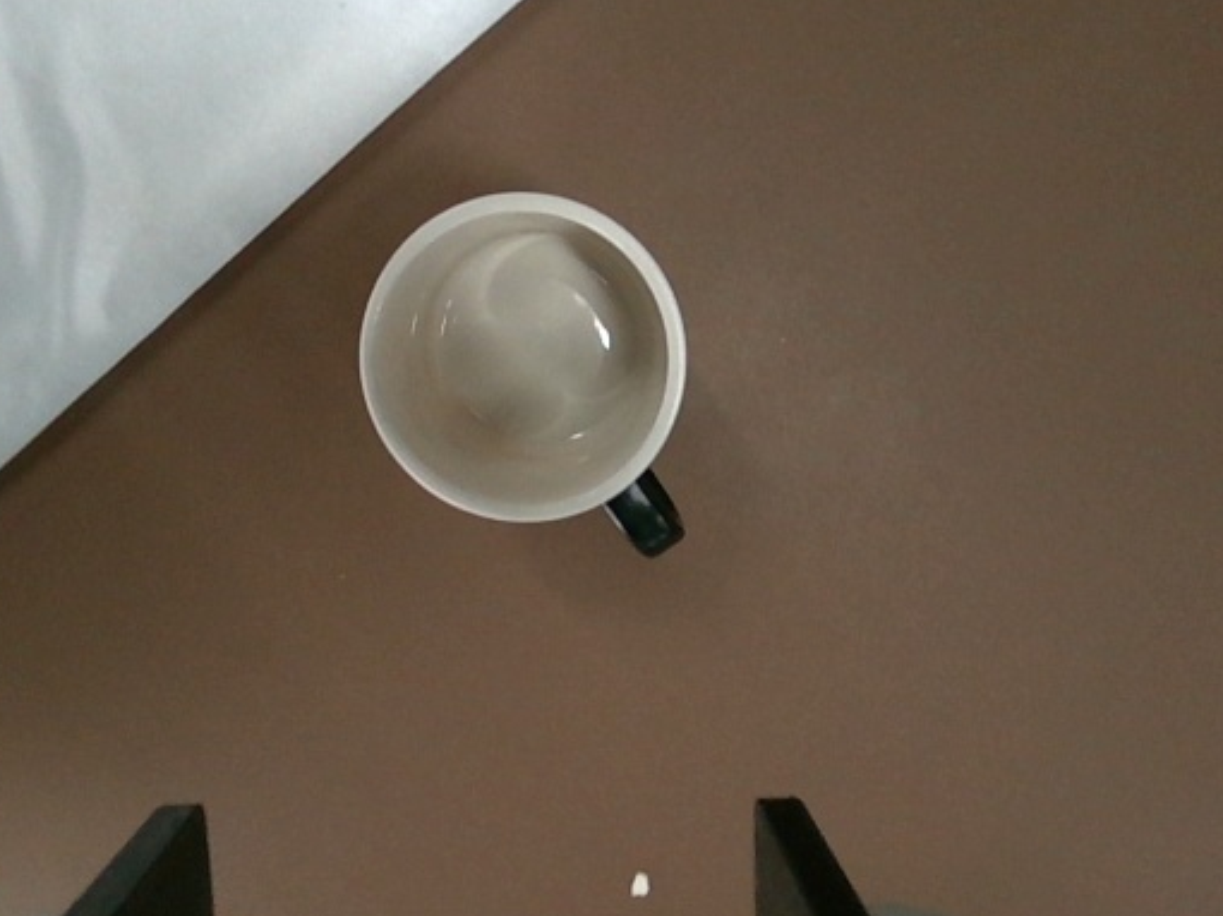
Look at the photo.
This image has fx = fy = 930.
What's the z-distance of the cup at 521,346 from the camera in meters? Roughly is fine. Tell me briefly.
Looks like 0.35 meters.
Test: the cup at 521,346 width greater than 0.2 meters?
No
